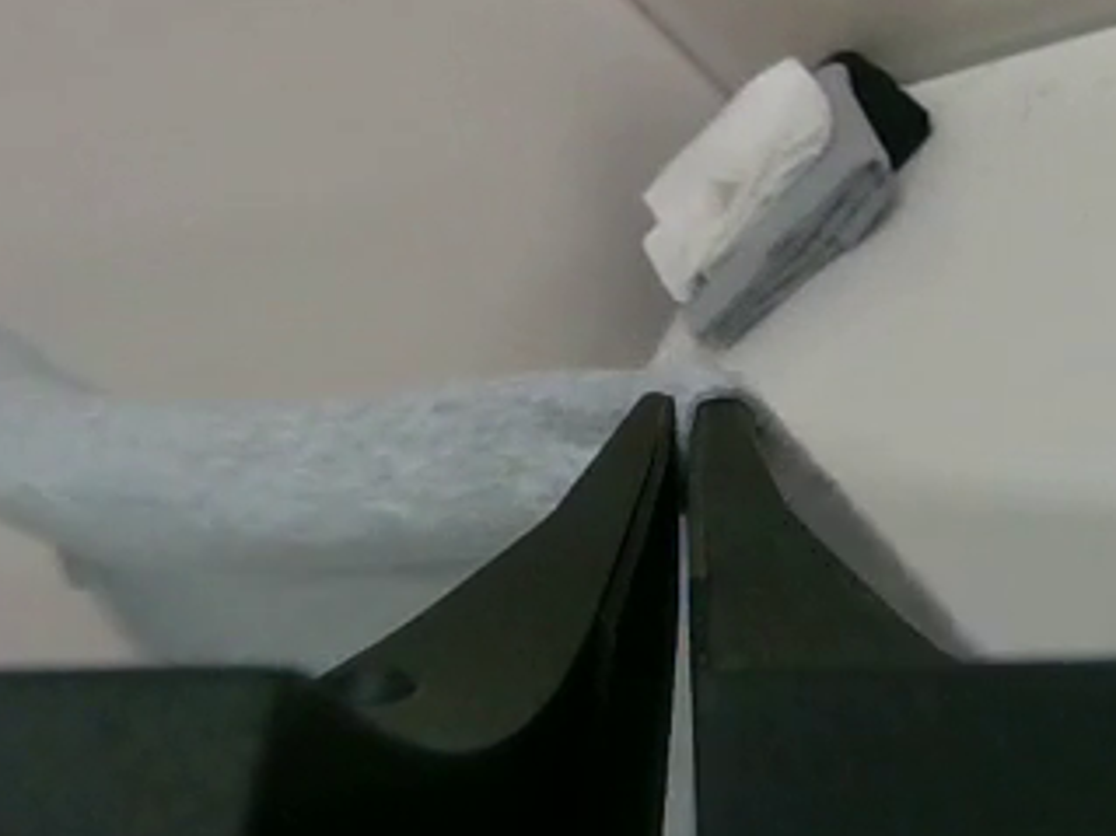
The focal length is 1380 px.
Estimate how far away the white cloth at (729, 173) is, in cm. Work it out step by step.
Actual size ≈ 18.3 cm
Edge pixels: (651, 260), (815, 79)
Size in the image = √((815 − 651)² + (260 − 79)²) = 244 px
Depth = focal length × actual size ÷ size in the image = 1380 × 18.3 ÷ 244 = 103.5 cm
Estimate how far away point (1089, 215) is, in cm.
80.0
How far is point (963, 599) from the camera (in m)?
0.69
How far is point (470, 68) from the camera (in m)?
1.06
